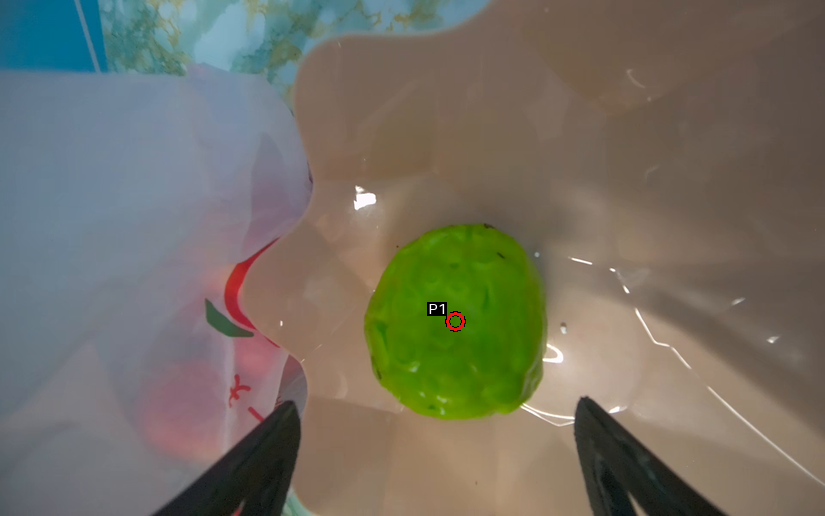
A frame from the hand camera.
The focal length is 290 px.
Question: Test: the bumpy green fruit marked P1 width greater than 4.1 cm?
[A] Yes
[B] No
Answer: [A] Yes

